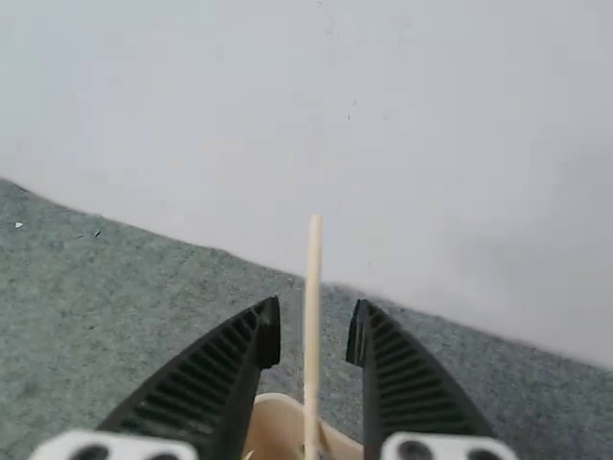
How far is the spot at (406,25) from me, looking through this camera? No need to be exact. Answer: 26 centimeters
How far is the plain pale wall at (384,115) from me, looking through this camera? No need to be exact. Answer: 31 centimeters
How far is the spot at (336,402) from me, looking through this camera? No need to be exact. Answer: 35 centimeters
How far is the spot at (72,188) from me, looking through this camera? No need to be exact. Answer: 52 centimeters
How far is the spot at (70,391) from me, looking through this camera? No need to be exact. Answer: 37 centimeters
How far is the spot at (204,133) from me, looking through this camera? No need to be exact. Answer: 39 centimeters
